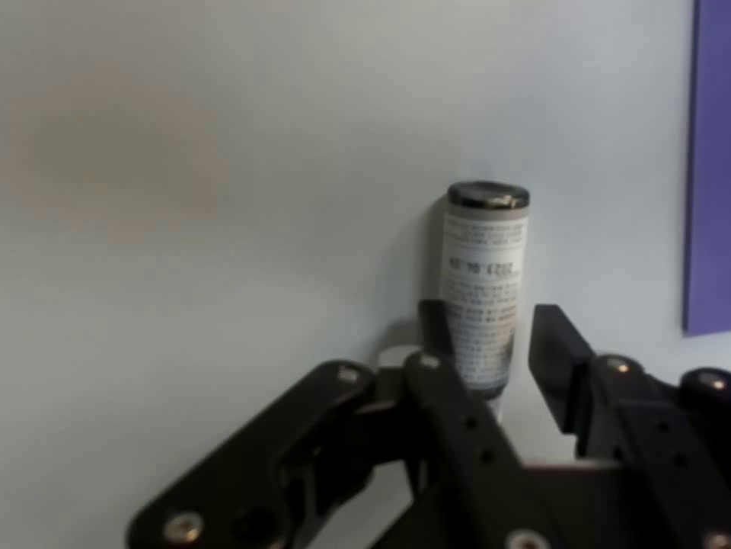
Q: How far is the loose bottle at (483, 260) located from the surface at (595, 213)?
[1] 0.046 metres
[2] 0.073 metres
A: 1
Q: From where this photo was taken, how far away is the loose bottle at (483, 260)?
[1] 0.149 metres
[2] 0.286 metres
A: 1
Q: Looking at this photo, is the surface at (716, 46) or the surface at (48, 510) farther from where the picture was taken?
[1] the surface at (716, 46)
[2] the surface at (48, 510)
A: 2
Q: how far apart the surface at (164, 287) and the surface at (716, 46)
[1] 0.178 metres
[2] 0.115 metres
[3] 0.275 metres
A: 1
Q: Does the surface at (164, 287) lie farther from the camera than the surface at (81, 52)?
[1] Yes
[2] No
A: 1
Q: Work out how far the surface at (325, 131) is from the camera's viewpoint.
[1] 0.164 metres
[2] 0.115 metres
A: 1
Q: What is the depth value of the surface at (14, 261)?
[1] 0.181 metres
[2] 0.331 metres
A: 1
